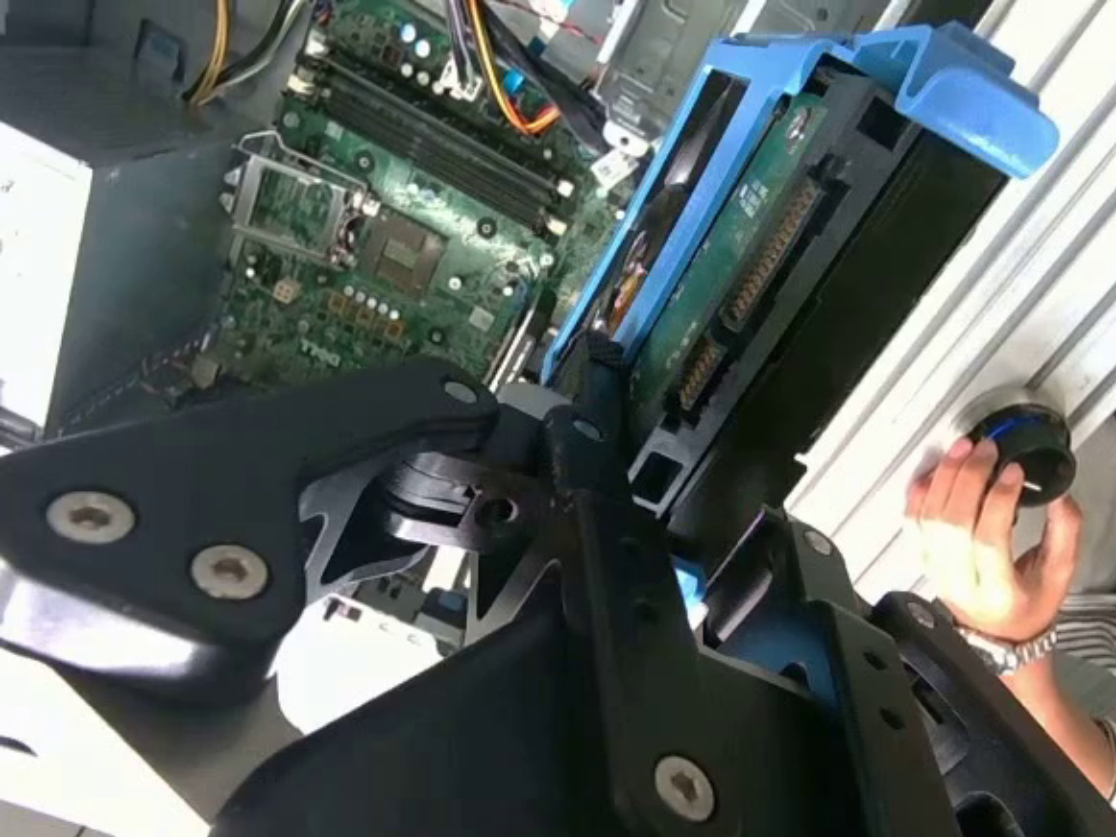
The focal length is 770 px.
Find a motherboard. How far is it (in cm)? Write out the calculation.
Location: (412, 225)
Opposite edges: (248, 159), (552, 319)
Apparent size = sqrt((552 - 248)^2 + (319 - 159)^2) = 344 px
Physical size: about 18.4 cm
Distance = focal length * physical size / apparent size = 770 * 18.4 / 344 = 41.2 cm
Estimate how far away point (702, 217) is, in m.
0.149
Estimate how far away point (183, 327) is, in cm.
44.7
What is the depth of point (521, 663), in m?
0.077
